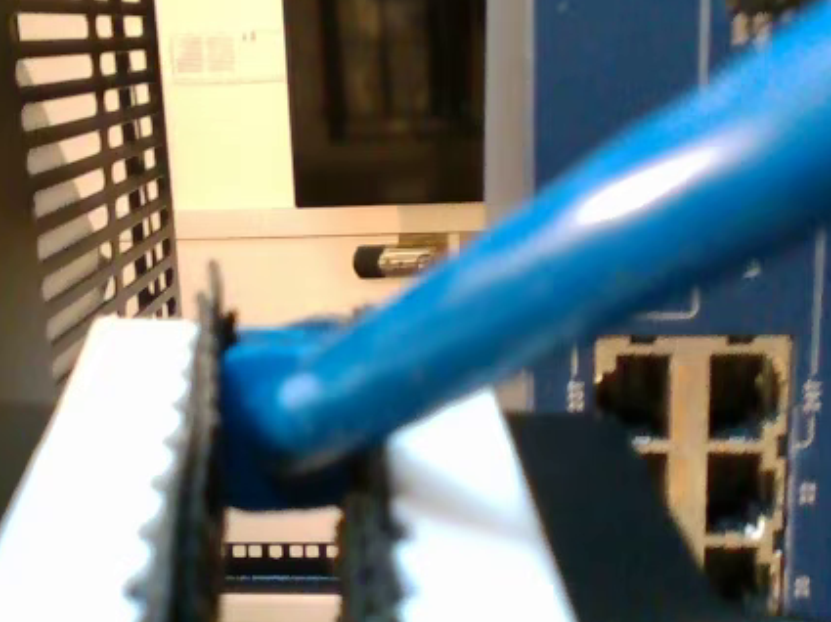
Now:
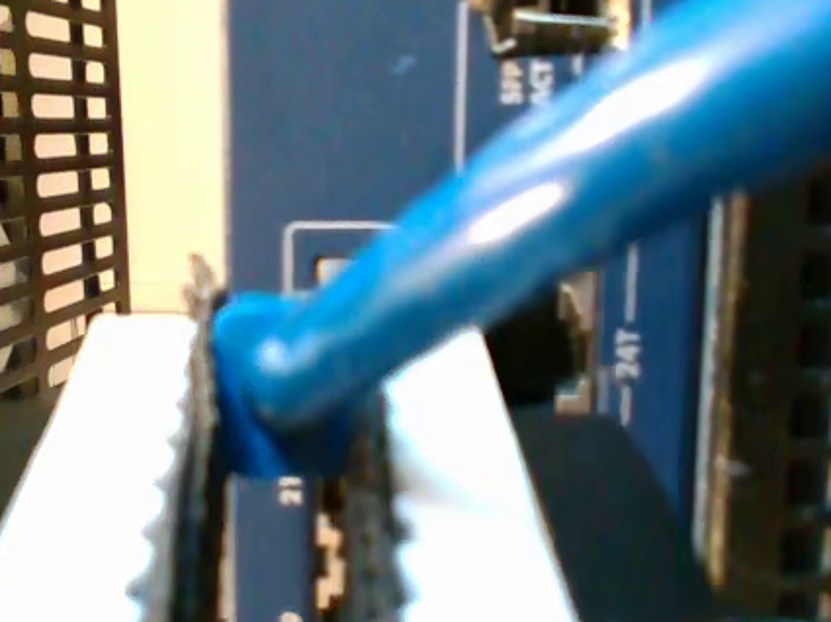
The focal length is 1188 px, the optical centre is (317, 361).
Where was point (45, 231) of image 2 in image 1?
[118, 213]
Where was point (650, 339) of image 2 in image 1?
[825, 386]
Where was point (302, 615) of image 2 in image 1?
hidden
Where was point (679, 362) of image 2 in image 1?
out of view
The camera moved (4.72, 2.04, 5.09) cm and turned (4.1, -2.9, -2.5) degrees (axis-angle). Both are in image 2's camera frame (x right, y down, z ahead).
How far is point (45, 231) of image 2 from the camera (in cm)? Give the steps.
Match in image 1: (118, 213)
Lens distortion: small
Without the rotation = (118, 213) rotated by (-4.1, 2.9, 2.5) degrees = (185, 292)
Parallax in x = 185 - 45 = 140 px
Pixels from centre = 185 - 317 = -132 px
Depth = (focal length × move right - pixels from centre × move ahead) / parallax = (1188 × 4.72 - (-132) × 5.09) / 140 = (5607.36 - (-671.88)) / 140 = 6279.24 / 140 = 44.9 cm
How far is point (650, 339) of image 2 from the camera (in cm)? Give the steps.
Match in image 1: (825, 386)
Lens distortion: small
Without the rotation = (825, 386) rotated by (-4.1, 2.9, 2.5) degrees = (897, 497)
Parallax in x = 897 - 650 = 247 px
Pixels from centre = 897 - 317 = 580 px
Depth = (focal length × move right - pixels from centre × move ahead) / parallax = (1188 × 4.72 - 580 × 5.09) / 247 = (5607.36 - 2952.2) / 247 = 2655.16 / 247 = 10.7 cm
